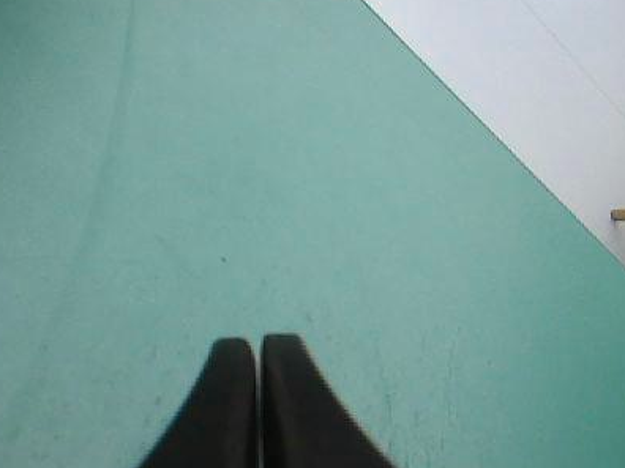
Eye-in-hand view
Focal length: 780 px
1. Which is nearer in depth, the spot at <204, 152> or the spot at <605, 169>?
spot at <204, 152>
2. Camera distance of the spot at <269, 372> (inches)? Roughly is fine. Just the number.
4
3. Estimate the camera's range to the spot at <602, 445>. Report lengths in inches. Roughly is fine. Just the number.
25
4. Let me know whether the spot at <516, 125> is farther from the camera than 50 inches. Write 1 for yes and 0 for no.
1
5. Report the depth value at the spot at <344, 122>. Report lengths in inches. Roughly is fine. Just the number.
21
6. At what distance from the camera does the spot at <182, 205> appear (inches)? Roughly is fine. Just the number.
16
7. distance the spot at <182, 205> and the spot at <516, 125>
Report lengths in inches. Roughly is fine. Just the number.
67
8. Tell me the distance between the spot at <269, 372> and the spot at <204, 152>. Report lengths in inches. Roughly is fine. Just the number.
13
